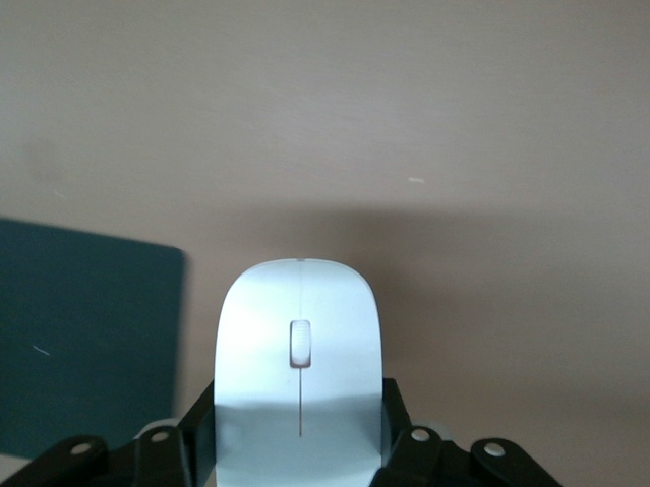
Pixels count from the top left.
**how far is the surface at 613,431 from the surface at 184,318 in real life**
Straight line: 326 mm.

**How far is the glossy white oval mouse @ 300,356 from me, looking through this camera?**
Somewhere near 139 mm.

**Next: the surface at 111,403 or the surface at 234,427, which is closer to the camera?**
The surface at 234,427 is closest.

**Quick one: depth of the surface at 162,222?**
Depth: 285 mm.

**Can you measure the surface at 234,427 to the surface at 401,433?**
roughly 60 mm

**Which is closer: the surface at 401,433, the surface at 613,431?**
The surface at 401,433, I think.

